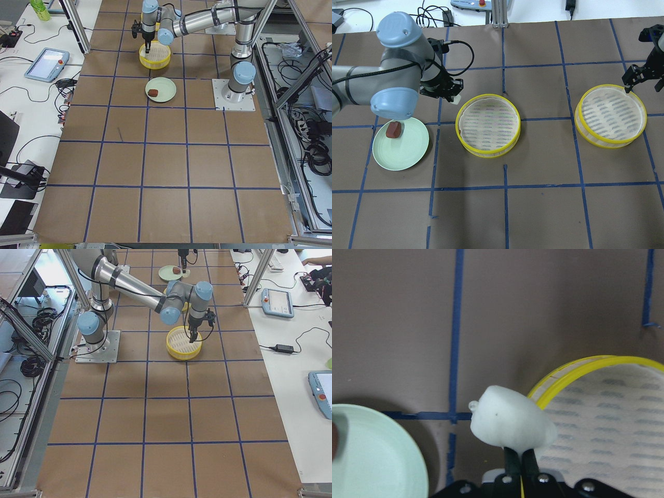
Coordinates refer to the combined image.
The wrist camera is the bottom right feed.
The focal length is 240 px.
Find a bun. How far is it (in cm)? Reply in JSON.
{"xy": [511, 422], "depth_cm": 16.8}
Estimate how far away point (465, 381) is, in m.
0.31
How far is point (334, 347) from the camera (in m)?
0.30
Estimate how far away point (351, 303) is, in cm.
29.7
